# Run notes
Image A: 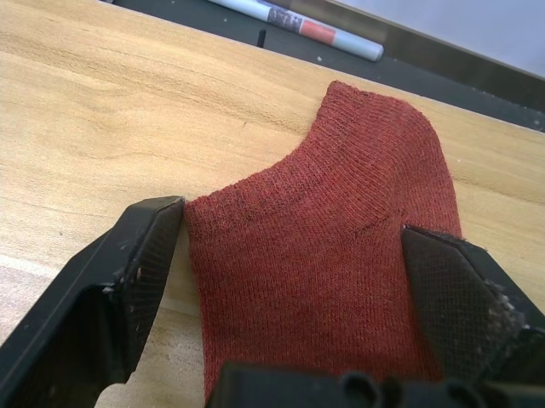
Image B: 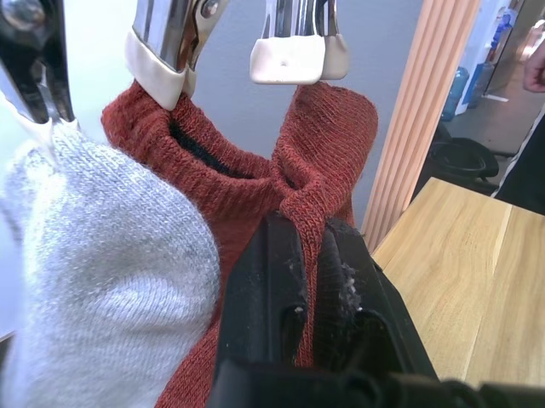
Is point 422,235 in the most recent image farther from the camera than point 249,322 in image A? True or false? True.
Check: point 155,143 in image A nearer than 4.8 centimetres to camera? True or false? False.
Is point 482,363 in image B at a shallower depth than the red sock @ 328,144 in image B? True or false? False.
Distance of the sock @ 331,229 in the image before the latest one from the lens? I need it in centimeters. 10.4 centimetres.
